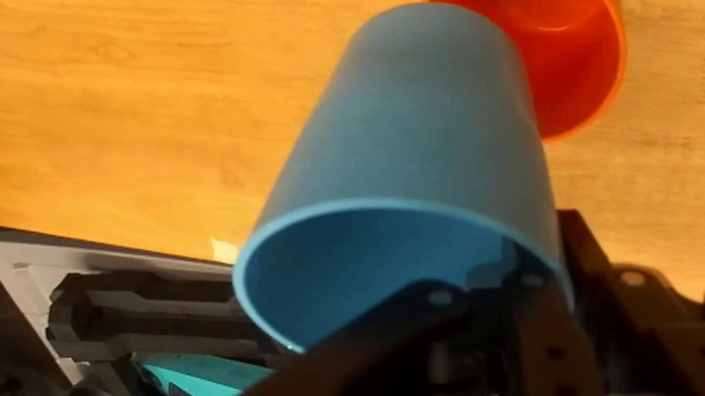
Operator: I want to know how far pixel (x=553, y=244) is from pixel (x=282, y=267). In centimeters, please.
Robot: 6.8
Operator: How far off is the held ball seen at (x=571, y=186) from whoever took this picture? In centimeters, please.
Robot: No held ball in this image
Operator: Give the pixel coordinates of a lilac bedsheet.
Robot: Not in view
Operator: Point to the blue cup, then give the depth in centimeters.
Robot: (x=415, y=125), 13.9 cm
